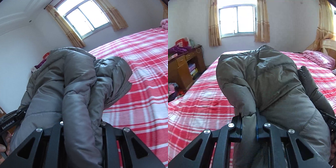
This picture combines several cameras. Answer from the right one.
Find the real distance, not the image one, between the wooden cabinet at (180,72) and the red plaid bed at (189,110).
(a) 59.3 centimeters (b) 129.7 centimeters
(b) 129.7 centimeters
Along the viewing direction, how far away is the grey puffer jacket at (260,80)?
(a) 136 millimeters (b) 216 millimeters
(a) 136 millimeters
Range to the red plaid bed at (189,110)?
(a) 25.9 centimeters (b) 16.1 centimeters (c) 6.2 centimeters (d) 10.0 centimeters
(a) 25.9 centimeters
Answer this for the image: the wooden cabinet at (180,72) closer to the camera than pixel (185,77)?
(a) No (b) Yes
(b) Yes
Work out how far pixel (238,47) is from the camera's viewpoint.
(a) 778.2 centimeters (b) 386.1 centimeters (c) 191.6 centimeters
(c) 191.6 centimeters
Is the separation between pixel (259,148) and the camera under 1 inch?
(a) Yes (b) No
(b) No
